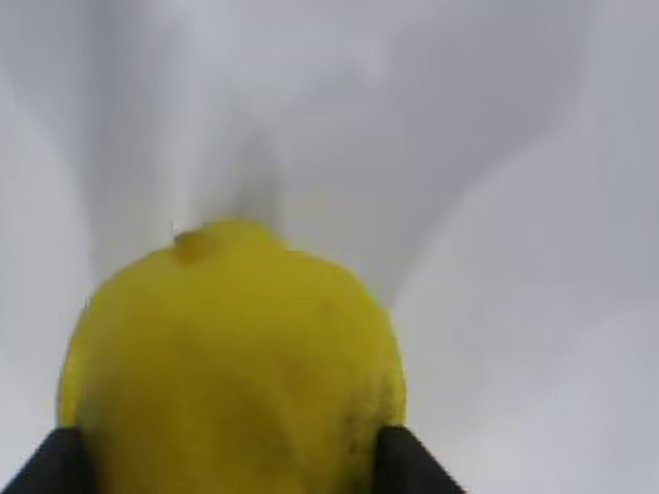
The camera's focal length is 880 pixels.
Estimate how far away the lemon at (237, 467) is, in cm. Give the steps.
Physical size ≈ 3.5 cm
Endpoints: (98, 489), (372, 446)
Size in pixels = √((372 - 98)² + (489 - 446)²) = 277 px
Distance = focal length · physical size / size in pixels = 880 · 3.5 / 277 = 11.1 cm
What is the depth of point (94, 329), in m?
0.12
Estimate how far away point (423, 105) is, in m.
0.13
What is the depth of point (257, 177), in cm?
13.8
